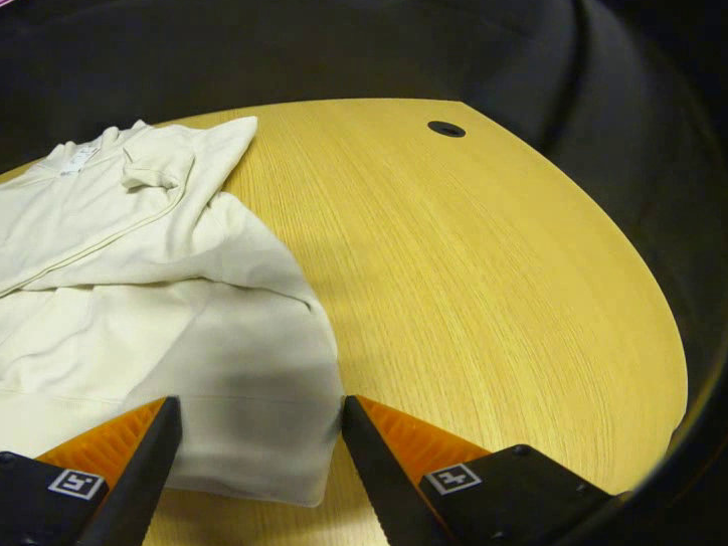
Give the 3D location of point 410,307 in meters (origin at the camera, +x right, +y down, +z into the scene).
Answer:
(0.031, 0.024, 0.206)

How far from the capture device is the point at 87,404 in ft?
0.399

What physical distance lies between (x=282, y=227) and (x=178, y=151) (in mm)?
150

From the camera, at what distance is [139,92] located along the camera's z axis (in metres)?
0.296

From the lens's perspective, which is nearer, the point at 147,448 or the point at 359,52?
the point at 147,448

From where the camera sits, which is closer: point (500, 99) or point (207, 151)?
point (207, 151)

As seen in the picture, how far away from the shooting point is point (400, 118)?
1.358 ft

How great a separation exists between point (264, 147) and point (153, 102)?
211 mm

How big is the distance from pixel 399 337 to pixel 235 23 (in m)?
0.424

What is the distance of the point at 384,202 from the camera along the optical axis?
0.899 ft

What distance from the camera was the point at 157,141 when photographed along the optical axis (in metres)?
0.267

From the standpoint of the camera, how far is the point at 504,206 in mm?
297

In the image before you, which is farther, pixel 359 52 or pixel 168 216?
pixel 359 52

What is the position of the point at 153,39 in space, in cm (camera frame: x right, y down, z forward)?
(-21.8, -33.1, 23.0)

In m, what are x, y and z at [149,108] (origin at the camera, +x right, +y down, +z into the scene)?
(-0.286, -0.279, 0.332)

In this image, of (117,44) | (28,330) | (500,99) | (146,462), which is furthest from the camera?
(500,99)

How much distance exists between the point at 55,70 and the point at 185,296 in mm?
404

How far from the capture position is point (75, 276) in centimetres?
16.7

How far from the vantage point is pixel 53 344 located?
5.44 inches

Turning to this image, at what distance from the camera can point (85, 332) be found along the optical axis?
149 mm

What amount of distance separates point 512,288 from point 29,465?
283 mm

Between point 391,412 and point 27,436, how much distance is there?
220 millimetres

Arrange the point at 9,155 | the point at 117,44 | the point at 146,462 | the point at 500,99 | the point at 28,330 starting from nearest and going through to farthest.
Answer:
the point at 146,462, the point at 28,330, the point at 117,44, the point at 9,155, the point at 500,99
